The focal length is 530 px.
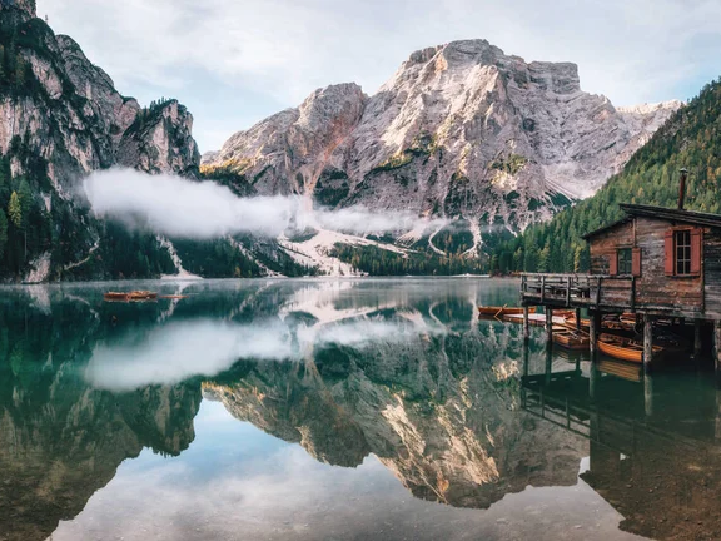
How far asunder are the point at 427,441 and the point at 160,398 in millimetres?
15114

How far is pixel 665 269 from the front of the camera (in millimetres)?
30806

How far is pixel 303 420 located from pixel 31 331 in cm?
4055

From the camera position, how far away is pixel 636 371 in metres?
32.9

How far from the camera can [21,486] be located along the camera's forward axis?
15827mm

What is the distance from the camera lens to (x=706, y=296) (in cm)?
2892

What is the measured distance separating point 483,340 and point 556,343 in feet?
23.8

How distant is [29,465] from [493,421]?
58.2 feet

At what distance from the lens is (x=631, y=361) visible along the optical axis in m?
35.2

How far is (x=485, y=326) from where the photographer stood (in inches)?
2340

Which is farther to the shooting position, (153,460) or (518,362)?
(518,362)

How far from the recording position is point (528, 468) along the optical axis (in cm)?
1751

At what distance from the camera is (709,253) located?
28.7 meters

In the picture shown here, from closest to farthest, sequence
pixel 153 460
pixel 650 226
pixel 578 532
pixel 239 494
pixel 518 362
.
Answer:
pixel 578 532 → pixel 239 494 → pixel 153 460 → pixel 650 226 → pixel 518 362

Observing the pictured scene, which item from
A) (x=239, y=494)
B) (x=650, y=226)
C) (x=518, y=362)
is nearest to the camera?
(x=239, y=494)

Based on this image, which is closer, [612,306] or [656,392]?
[656,392]

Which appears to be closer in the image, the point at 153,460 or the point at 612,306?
the point at 153,460

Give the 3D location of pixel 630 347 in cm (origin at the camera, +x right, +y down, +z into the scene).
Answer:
(1857, 531, 3660)

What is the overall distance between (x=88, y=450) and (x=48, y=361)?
2171 cm

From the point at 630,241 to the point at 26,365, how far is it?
4058cm

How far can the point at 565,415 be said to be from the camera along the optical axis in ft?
78.9

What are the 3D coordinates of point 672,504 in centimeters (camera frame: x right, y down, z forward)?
(827, 618, 1408)

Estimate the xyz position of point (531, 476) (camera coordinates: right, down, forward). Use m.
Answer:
(5.43, 6.55, 16.89)
